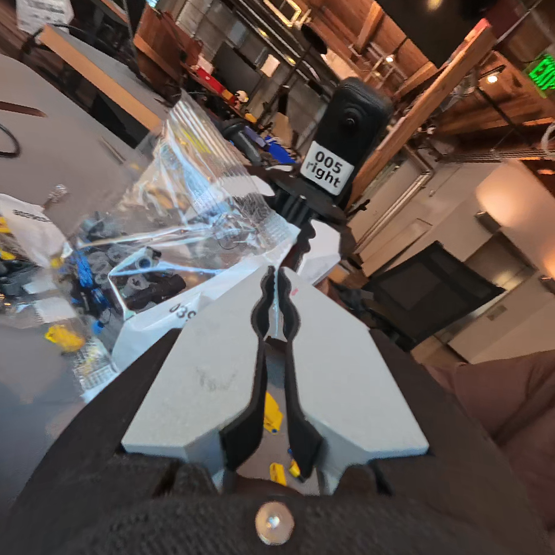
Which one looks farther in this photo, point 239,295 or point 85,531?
point 239,295

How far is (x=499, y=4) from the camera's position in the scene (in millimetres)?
3187

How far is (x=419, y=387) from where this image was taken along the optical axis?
7.6 cm

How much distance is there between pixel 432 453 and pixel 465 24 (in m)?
4.44

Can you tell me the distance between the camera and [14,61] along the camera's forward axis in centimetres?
60.2

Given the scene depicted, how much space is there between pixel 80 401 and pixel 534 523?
225 mm

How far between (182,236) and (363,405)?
11.2 cm

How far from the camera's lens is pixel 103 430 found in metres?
0.07

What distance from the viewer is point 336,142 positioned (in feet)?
0.84

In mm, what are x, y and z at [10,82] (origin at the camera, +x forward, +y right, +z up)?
(517, -410, 297)

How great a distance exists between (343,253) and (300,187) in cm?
8.5

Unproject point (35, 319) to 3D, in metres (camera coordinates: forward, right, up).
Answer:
(0.216, -0.163, -0.029)

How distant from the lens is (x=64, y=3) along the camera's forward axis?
255.2 cm

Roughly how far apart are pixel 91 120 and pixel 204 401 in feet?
2.41

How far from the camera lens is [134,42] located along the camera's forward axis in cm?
76.1

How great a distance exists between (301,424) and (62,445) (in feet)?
0.16

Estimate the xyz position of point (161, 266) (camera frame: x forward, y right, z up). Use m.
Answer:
(0.145, -0.052, 0.004)

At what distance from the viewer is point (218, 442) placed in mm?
65

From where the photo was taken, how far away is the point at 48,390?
0.19m
